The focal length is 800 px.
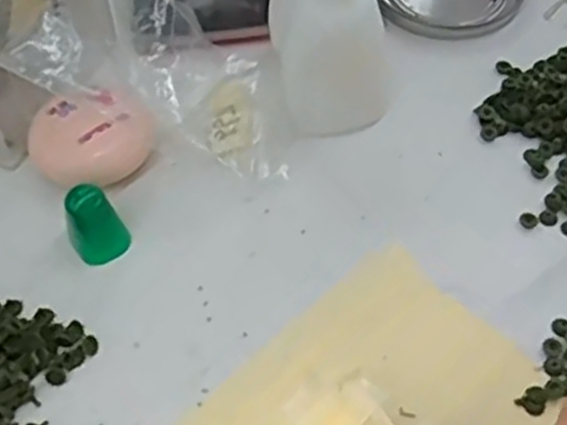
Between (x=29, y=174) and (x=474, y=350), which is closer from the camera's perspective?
(x=474, y=350)

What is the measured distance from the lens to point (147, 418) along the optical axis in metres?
0.277

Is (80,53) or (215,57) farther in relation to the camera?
(215,57)

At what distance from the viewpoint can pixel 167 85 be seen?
1.089ft

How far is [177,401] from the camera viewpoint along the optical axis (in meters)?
0.280

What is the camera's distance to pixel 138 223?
32.3 centimetres

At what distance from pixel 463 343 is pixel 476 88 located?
0.416ft

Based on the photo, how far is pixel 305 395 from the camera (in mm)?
241

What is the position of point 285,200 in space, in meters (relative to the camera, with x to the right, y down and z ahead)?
(0.001, -0.005, 0.325)

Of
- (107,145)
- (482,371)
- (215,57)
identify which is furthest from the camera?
(215,57)

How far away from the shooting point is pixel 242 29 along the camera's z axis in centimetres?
37.1

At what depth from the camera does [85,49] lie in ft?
1.070

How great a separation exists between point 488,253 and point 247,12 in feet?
0.540

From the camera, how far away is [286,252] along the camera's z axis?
0.313 m

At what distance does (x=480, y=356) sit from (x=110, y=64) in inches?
7.30

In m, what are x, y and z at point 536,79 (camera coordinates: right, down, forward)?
(0.115, -0.061, 0.357)

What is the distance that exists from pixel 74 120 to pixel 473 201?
16.2 centimetres

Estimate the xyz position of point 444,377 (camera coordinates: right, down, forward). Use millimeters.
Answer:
(57, 58, 281)

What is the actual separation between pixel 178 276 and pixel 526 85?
0.577ft

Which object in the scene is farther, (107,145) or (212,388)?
(107,145)

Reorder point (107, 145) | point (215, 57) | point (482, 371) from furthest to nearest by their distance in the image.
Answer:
1. point (215, 57)
2. point (107, 145)
3. point (482, 371)

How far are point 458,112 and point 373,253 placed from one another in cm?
8.4

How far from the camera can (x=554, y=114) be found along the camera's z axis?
33.8 centimetres
